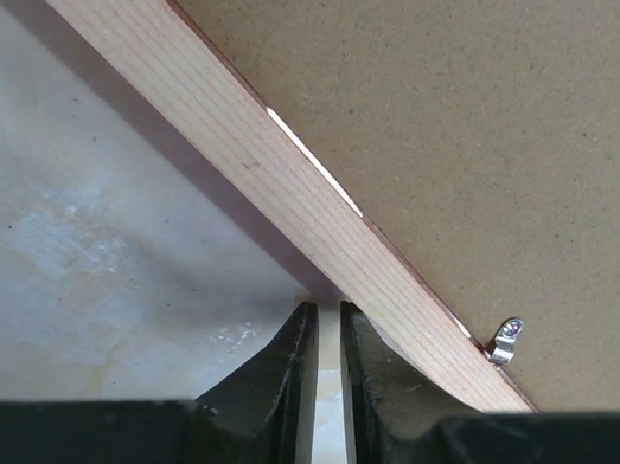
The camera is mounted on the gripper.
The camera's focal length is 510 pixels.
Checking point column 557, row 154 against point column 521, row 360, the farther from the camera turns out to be point column 521, row 360.
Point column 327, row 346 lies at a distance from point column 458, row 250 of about 5.0 cm.
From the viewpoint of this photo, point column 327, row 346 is 15.9 cm away.
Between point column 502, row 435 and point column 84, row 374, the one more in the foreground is point column 502, row 435.
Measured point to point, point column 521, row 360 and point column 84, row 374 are 13.9 cm apart.
